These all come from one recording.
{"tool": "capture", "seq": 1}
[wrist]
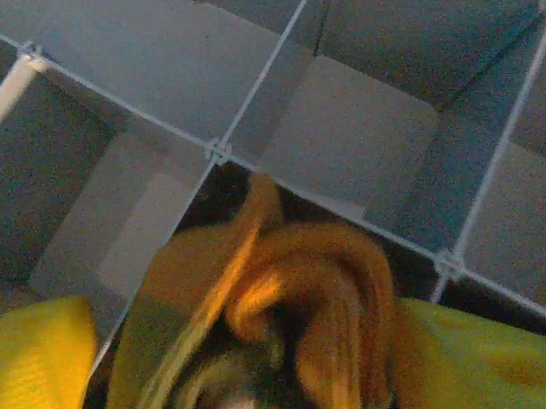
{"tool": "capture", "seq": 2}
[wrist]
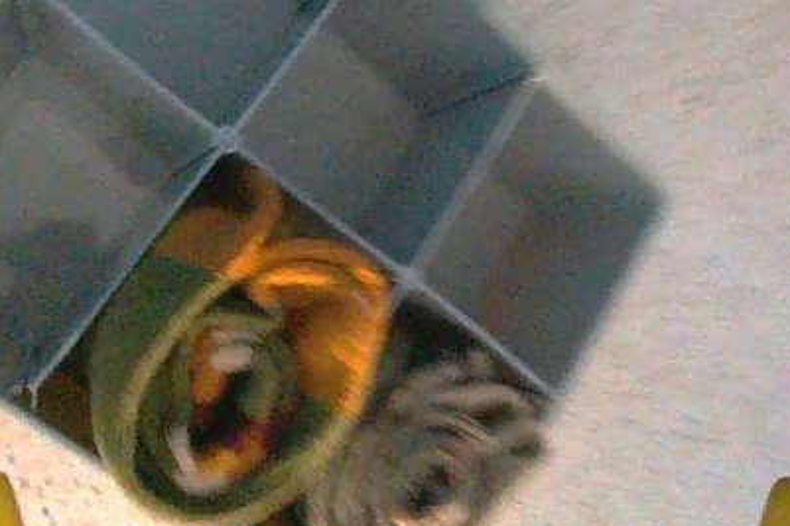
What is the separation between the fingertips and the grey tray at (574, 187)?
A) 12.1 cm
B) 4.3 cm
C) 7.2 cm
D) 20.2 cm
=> D
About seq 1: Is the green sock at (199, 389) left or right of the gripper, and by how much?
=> 0.7 cm left.
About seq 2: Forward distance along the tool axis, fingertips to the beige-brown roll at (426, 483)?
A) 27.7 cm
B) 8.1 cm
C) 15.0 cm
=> B
